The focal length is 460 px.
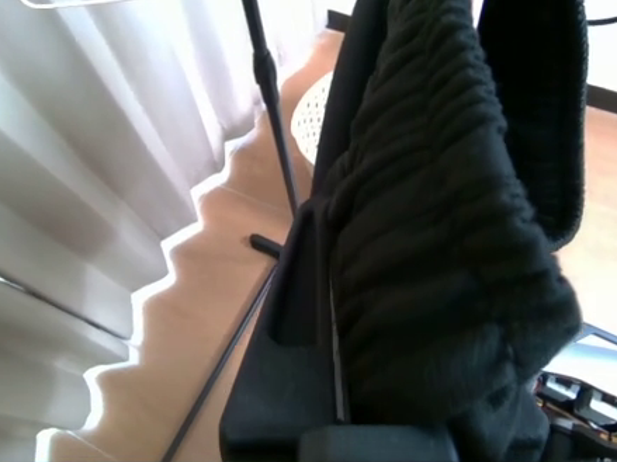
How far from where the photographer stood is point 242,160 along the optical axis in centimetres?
163.7

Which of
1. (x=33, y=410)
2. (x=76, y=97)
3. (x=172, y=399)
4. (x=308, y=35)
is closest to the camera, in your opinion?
(x=76, y=97)

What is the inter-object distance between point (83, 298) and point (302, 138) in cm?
72.7

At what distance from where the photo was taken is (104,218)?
3.608ft

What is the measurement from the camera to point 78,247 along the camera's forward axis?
1.11 m

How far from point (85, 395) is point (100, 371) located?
0.254 feet

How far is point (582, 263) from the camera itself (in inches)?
53.52

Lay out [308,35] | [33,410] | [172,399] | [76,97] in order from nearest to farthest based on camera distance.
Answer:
[76,97]
[33,410]
[172,399]
[308,35]

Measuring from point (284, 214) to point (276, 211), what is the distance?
0.03 metres

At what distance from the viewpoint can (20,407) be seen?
103.7 cm

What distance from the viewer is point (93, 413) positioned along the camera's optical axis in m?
1.30

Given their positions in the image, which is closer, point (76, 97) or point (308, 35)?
point (76, 97)

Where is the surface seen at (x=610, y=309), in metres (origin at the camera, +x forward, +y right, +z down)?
(1.288, 0.866, 0.226)

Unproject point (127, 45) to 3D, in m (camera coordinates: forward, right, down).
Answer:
(1.013, -0.397, -0.408)

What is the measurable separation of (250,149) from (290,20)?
47.9 centimetres

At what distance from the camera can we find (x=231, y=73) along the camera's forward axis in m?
1.42

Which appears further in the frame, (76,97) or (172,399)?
(172,399)

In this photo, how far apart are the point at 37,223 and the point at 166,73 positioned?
0.47 metres

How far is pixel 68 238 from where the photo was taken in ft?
3.47

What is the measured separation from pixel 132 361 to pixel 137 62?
0.83 metres

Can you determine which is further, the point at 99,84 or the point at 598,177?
the point at 598,177

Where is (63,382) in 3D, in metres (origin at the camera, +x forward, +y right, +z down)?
(1.196, -0.629, 0.391)

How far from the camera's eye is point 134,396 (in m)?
1.31
